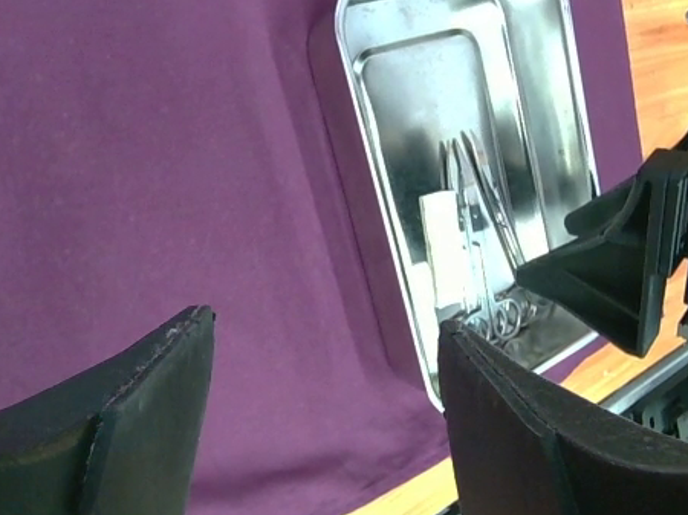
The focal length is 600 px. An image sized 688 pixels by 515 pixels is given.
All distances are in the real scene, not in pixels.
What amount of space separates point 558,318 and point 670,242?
6.64 inches

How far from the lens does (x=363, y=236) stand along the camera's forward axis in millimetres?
328

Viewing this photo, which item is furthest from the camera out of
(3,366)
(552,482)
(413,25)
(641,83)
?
(641,83)

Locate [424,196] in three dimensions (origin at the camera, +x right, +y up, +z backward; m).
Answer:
(0.048, 0.037, -0.358)

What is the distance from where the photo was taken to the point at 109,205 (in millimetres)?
268

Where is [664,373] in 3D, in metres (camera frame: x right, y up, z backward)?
(0.268, -0.097, -0.506)

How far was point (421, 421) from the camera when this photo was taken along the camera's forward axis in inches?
14.41

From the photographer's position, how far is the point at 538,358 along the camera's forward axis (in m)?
0.394

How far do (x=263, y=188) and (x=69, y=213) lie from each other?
0.094 metres

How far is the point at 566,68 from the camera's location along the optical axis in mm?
357

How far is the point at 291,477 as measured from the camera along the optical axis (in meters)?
0.321

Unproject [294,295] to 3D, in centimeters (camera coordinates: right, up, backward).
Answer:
(-2.7, -2.0, -32.1)

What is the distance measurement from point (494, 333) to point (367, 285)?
102mm

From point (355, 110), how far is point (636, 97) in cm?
28.5

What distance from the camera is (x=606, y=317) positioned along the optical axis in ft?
0.988

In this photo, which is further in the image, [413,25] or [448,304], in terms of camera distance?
[448,304]

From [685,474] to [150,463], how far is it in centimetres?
8.0

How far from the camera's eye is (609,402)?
474 mm

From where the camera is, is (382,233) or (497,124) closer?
(382,233)

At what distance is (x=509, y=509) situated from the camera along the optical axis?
0.088 m

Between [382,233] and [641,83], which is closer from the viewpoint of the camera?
[382,233]

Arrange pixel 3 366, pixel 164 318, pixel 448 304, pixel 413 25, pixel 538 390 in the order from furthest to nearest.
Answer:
pixel 448 304 → pixel 413 25 → pixel 164 318 → pixel 3 366 → pixel 538 390

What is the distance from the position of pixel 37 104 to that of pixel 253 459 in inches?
7.94
